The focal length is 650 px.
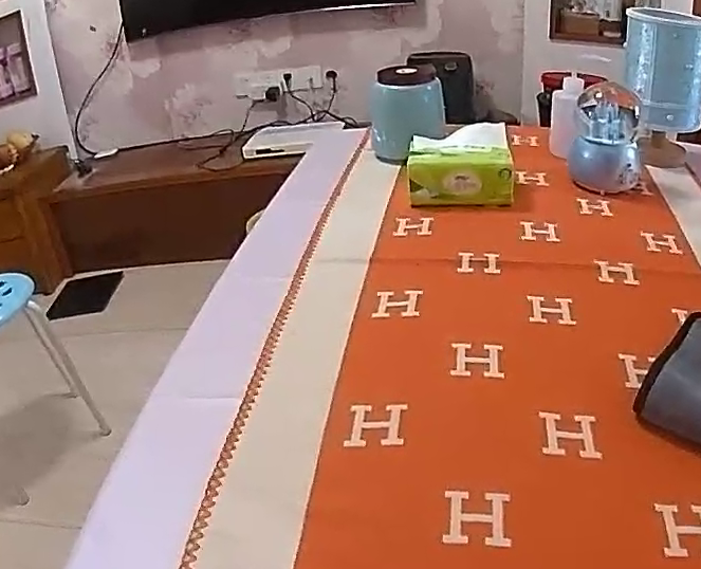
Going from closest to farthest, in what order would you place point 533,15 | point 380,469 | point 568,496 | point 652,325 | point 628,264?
1. point 568,496
2. point 380,469
3. point 652,325
4. point 628,264
5. point 533,15

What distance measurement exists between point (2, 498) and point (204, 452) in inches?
54.35

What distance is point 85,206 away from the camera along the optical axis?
93.48 inches

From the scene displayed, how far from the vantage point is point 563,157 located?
0.970m

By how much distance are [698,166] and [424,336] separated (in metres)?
0.663

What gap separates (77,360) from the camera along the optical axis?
6.562 ft

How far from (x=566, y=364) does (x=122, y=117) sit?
2484 mm

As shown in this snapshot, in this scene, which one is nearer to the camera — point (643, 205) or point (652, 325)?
point (652, 325)

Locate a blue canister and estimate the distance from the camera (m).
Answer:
(405, 114), 0.947 m

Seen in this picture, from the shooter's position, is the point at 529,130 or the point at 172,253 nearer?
the point at 529,130

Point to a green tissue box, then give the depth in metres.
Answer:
(459, 171), 0.811 metres

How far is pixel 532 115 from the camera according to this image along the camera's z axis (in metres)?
2.294

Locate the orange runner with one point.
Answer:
[511,540]

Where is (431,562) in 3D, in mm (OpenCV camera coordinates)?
(50, 175, 383)

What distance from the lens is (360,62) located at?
2.355 meters

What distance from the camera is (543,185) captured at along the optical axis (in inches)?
34.74

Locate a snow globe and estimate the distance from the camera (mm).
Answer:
(608,145), 832 mm

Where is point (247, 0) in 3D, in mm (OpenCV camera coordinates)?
(-397, -1064, 2233)

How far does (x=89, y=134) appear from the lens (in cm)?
264.0

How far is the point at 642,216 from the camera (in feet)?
2.587

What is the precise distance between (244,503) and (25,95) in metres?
2.629
